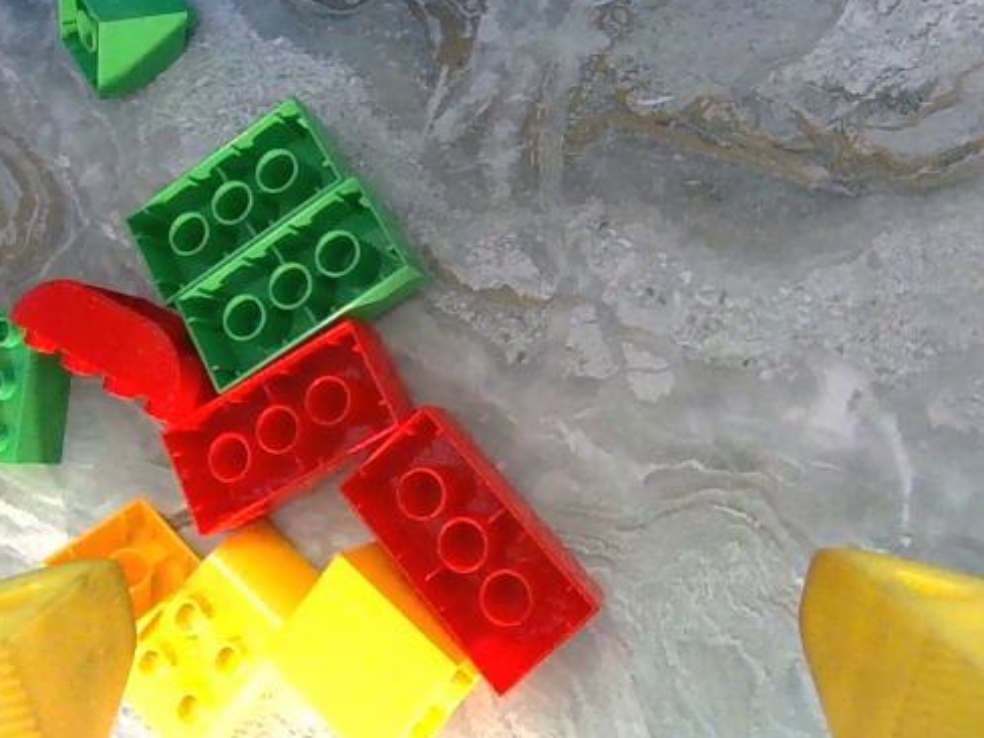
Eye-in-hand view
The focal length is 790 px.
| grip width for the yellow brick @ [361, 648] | 0.05 m |
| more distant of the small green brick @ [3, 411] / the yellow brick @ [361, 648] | the small green brick |
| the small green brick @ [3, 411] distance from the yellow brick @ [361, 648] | 0.14 m |
